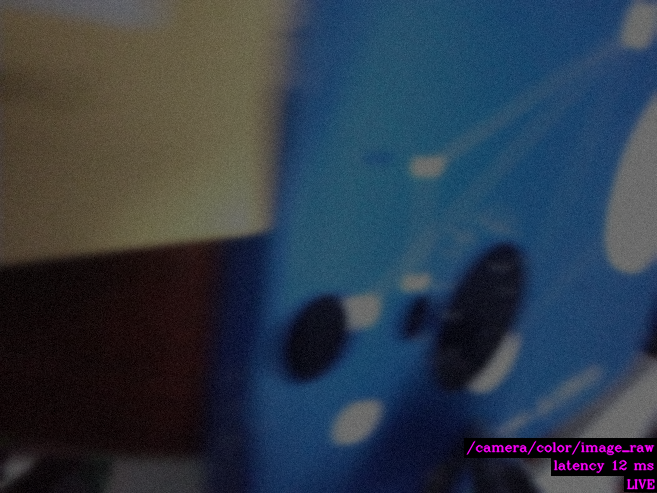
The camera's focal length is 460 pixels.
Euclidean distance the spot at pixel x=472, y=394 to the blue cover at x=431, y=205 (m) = 0.050
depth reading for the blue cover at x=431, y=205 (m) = 0.068
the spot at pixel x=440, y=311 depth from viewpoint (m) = 0.079
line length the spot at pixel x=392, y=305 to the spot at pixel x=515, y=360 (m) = 0.052
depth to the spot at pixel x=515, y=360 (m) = 0.107
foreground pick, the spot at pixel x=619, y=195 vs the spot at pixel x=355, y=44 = spot at pixel x=355, y=44
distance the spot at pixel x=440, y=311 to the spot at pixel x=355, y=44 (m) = 0.046
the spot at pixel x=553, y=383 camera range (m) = 0.127
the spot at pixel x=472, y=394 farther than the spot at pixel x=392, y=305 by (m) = 0.029
